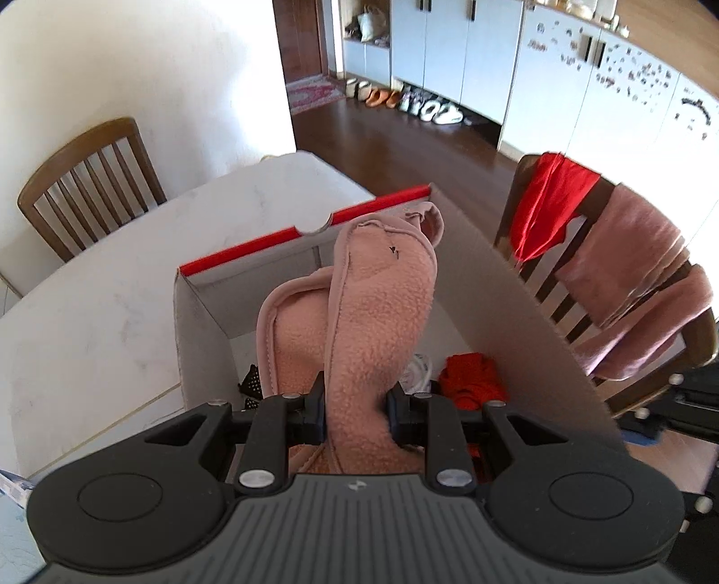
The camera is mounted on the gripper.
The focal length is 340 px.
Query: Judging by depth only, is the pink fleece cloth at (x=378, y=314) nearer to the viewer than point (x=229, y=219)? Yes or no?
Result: yes
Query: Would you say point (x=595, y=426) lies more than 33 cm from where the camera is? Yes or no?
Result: no
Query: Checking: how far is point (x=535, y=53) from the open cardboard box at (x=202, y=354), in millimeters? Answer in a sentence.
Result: Going straight from point (x=535, y=53) to the open cardboard box at (x=202, y=354) covers 1896 mm.
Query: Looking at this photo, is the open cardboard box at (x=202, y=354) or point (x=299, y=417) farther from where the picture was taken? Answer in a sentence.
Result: Depth comparison of the open cardboard box at (x=202, y=354) and point (x=299, y=417): the farther is the open cardboard box at (x=202, y=354).
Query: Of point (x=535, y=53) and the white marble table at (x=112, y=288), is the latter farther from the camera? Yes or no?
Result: no
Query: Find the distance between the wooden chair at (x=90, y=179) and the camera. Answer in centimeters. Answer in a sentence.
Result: The wooden chair at (x=90, y=179) appears at a camera distance of 75.6 cm.
